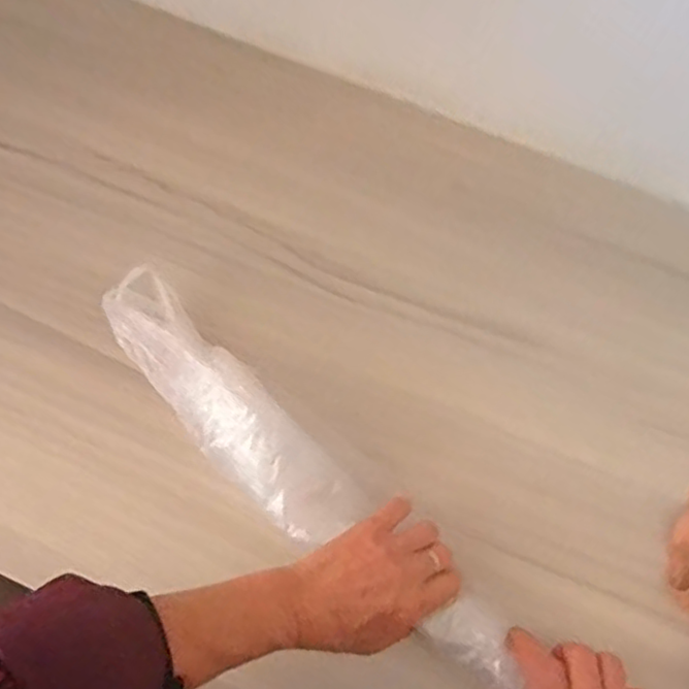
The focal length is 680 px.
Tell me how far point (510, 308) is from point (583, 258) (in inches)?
3.02

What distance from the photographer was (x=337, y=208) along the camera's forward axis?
59.3cm

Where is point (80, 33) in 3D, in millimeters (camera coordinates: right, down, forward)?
(-223, -262, 598)

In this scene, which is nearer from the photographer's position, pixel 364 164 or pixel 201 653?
pixel 201 653

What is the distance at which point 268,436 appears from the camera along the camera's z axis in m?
0.489

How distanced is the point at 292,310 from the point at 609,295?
0.270 m

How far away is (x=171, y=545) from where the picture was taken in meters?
0.573

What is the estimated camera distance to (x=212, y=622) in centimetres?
37.5

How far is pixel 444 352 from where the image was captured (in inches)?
23.37

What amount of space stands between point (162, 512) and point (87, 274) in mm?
213

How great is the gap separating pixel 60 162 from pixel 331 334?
0.955 ft

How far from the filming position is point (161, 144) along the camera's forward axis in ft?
1.968

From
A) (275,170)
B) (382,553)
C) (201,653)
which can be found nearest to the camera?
(201,653)

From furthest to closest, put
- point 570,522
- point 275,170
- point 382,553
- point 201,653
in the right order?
point 275,170
point 570,522
point 382,553
point 201,653

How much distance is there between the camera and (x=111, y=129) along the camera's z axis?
614 mm

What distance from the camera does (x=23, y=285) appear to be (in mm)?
586

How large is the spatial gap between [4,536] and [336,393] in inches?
11.37

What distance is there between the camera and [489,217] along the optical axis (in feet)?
1.987

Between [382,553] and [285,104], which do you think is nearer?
[382,553]

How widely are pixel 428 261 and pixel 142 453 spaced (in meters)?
0.294

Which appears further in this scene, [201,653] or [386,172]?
[386,172]

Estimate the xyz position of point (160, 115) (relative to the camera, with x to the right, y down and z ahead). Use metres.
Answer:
(-0.157, -0.194, 0.595)

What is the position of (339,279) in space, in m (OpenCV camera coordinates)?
(-0.004, -0.056, 0.601)
